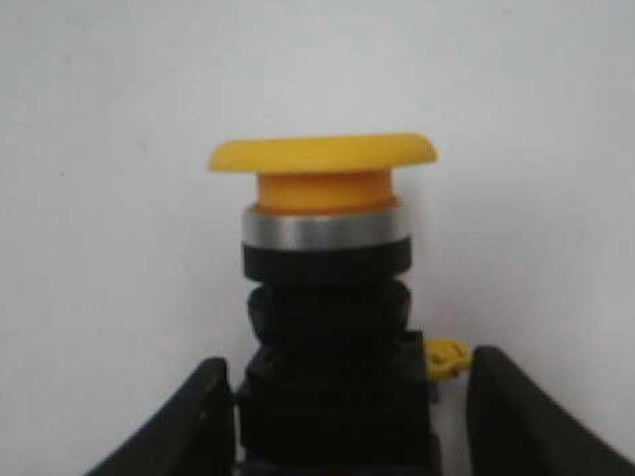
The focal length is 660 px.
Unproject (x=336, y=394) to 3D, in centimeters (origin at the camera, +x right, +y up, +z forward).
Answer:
(0.3, -2.2, 9.1)

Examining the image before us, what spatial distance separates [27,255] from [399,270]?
0.080m

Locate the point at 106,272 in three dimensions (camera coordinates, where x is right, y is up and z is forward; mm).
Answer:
(-41, -7, 132)

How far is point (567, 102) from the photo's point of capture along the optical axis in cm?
12.3

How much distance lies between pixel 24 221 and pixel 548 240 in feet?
0.337

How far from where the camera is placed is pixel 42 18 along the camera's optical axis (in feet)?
0.440

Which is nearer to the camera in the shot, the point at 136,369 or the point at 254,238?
the point at 254,238

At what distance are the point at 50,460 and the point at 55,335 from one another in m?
0.024

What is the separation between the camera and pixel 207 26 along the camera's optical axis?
0.428 feet

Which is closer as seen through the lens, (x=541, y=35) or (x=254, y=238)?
(x=254, y=238)

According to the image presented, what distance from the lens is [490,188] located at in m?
0.124

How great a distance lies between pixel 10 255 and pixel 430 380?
3.41 inches

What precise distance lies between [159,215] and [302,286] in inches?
2.06

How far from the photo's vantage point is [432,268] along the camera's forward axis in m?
0.126

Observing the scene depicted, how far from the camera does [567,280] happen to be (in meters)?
0.124

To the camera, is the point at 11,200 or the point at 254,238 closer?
the point at 254,238

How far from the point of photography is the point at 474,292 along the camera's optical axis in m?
0.125

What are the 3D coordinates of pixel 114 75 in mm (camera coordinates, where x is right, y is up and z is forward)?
(-40, 32, 133)

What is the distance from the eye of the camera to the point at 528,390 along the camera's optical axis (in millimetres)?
91

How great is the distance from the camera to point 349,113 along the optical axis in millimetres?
127

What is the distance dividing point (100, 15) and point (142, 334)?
0.064 metres
